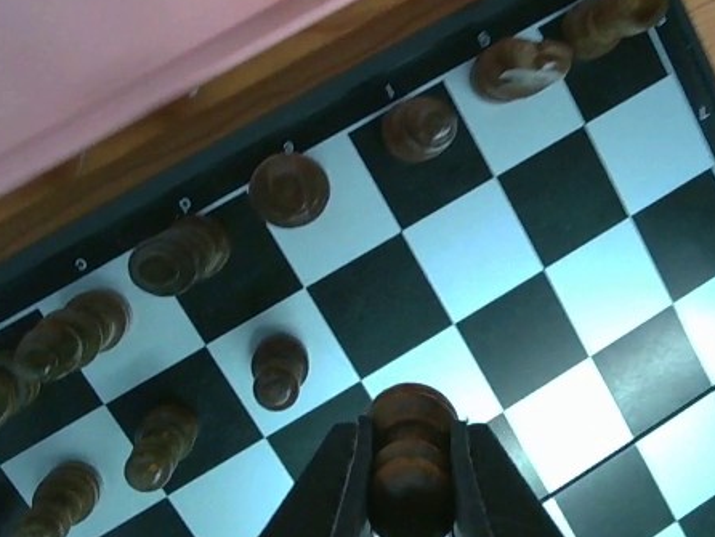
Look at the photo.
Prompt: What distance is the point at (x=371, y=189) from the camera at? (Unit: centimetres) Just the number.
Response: 17.6

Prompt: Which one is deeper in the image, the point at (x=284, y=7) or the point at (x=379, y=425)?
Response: point at (x=284, y=7)

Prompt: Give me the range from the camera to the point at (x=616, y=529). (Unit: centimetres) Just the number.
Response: 19.7

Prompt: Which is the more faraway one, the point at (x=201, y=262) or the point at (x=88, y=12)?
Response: point at (x=88, y=12)

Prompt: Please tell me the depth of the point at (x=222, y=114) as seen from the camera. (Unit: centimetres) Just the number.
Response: 18.6

